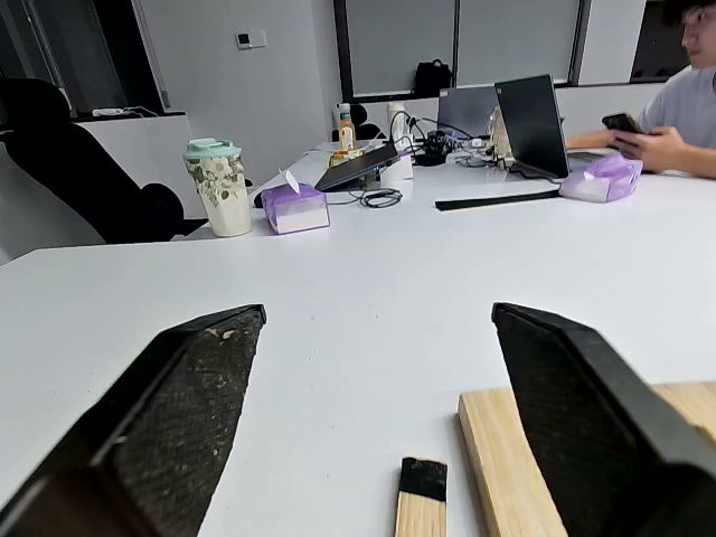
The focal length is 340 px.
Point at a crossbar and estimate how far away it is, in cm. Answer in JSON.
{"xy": [421, 497], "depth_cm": 17.9}
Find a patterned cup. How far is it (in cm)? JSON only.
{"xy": [218, 185], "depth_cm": 50.9}
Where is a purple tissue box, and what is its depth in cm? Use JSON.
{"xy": [294, 207], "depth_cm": 54.8}
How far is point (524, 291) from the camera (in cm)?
36.4
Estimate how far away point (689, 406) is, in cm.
19.6
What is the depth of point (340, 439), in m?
0.216
